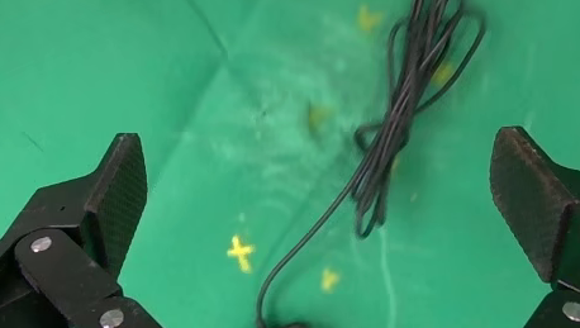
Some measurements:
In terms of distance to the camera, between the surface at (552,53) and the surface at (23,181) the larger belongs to the surface at (552,53).
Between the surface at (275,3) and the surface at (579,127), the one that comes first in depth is the surface at (275,3).
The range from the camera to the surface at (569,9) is 32.5 centimeters.
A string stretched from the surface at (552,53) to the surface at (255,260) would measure 21.6 centimeters.
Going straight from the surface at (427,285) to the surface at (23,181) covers 24.3 centimeters.
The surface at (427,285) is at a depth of 35.4 centimeters.
